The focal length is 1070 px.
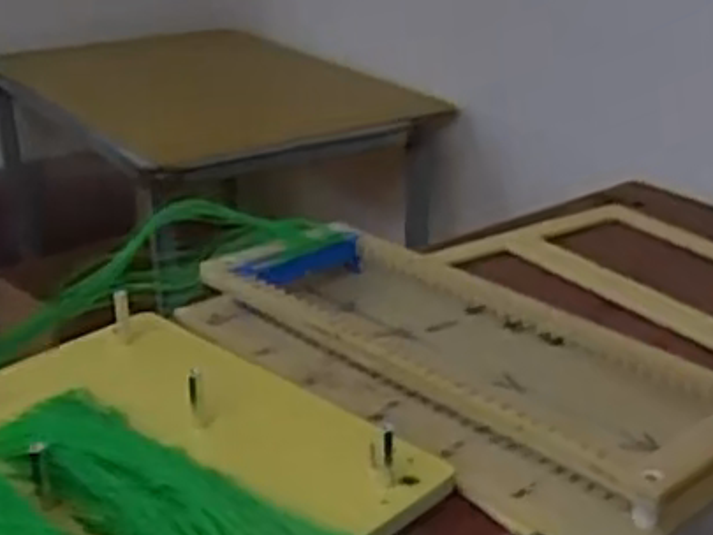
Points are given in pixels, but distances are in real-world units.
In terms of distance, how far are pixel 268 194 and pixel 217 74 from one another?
0.469 feet

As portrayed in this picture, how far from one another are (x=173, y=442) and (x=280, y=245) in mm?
194

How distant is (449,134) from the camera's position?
1.18 meters

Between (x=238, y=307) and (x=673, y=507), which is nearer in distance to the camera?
(x=673, y=507)

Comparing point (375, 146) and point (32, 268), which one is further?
point (32, 268)

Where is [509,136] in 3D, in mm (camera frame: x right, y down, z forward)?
(169, -145, 1174)

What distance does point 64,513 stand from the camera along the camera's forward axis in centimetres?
49.4

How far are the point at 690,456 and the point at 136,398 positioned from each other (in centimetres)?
28.4

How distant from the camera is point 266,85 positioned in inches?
47.54

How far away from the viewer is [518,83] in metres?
1.12

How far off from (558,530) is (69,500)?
222mm

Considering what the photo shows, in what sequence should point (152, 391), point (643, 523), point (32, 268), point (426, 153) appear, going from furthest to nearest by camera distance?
point (32, 268) → point (426, 153) → point (152, 391) → point (643, 523)

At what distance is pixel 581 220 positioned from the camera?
822 mm

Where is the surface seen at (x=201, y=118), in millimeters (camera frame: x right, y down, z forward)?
(-175, -169, 1225)

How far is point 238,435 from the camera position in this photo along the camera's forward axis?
0.54 metres

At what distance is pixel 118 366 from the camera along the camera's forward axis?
60.1 centimetres

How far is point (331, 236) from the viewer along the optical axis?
710 mm

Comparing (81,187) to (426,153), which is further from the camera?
(81,187)

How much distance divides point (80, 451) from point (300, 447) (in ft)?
0.36

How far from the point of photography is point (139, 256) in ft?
2.34

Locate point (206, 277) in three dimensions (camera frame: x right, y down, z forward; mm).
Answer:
(-94, 6, 681)

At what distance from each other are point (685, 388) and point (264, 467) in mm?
222

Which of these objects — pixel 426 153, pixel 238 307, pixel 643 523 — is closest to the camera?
pixel 643 523
